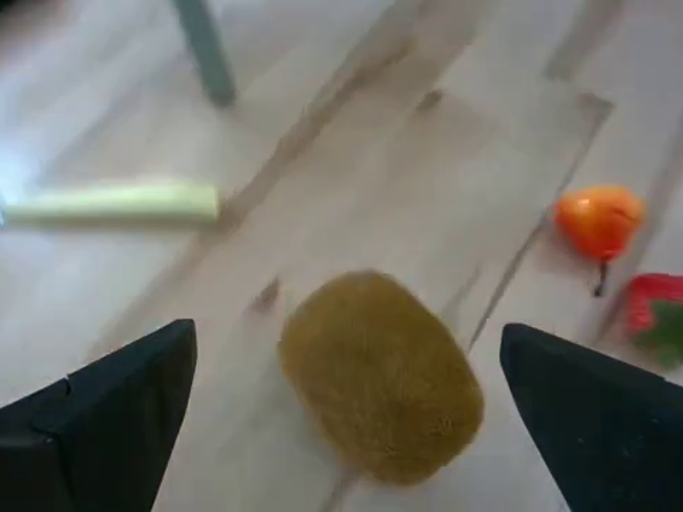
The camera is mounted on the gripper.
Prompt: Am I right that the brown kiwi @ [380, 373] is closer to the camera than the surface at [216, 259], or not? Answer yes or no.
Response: Yes

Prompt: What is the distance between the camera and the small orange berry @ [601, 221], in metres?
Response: It's 0.197 m away.

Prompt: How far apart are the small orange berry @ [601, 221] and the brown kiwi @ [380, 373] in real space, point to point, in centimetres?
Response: Estimated: 12.2 cm.

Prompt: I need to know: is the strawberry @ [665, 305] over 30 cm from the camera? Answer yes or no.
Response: No

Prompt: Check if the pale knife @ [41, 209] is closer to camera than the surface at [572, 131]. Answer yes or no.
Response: Yes

